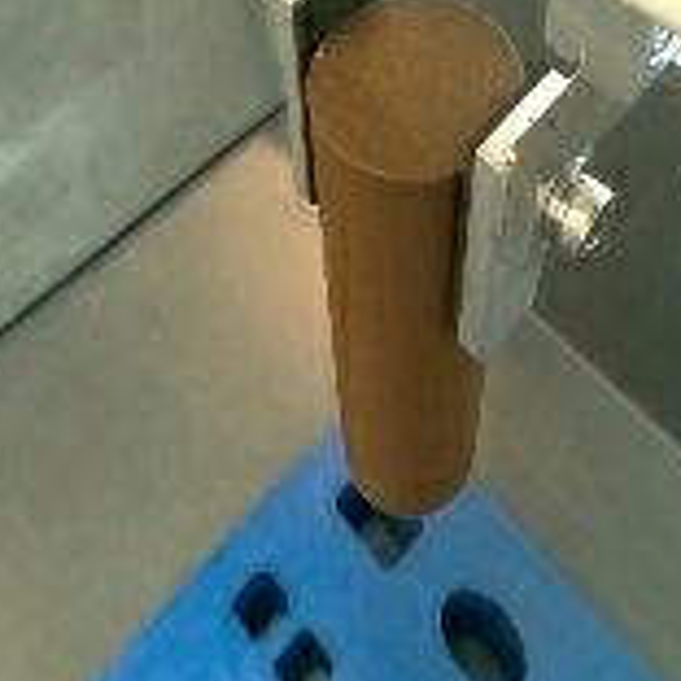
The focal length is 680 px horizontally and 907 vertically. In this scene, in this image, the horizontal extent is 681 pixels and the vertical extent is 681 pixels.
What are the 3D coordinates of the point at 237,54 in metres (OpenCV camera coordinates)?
(-0.083, -0.175, 0.566)

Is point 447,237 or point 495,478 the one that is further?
point 495,478

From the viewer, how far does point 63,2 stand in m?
0.504

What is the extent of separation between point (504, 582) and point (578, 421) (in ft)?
0.425

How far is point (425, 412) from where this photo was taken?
0.155 metres

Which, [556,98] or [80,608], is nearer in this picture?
[556,98]

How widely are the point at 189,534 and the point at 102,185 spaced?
22.4cm

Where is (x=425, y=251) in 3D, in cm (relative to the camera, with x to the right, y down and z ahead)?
(1.6, -1.2, 12.5)

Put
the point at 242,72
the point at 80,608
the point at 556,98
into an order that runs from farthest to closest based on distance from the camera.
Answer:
the point at 242,72, the point at 80,608, the point at 556,98

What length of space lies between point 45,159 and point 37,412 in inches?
5.59

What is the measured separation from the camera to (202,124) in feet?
1.814

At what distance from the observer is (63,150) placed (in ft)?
1.673

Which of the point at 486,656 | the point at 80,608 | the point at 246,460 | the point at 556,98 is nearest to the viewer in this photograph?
the point at 556,98

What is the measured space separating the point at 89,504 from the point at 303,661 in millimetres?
168

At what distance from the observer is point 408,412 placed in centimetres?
15.5

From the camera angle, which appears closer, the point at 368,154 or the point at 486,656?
the point at 368,154

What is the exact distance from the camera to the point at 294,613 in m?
0.331

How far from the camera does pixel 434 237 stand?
12.3 centimetres

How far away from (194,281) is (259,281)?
0.159 ft

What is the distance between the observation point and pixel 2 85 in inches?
19.38

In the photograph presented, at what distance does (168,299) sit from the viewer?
49.8 centimetres

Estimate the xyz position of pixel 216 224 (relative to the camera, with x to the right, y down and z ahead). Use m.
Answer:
(-0.094, -0.066, 0.528)

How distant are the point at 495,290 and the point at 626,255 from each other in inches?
11.60
